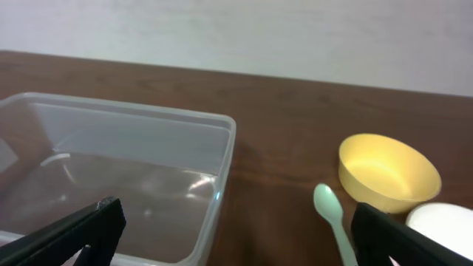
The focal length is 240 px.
If the camera swivels sideways, in which direction, right or left, does the mint-green spoon seen at (329, 209) get centred before it is lost?
Answer: right
Which side of the image is free of the mint-green spoon seen at (329, 209), right or left?
Answer: left
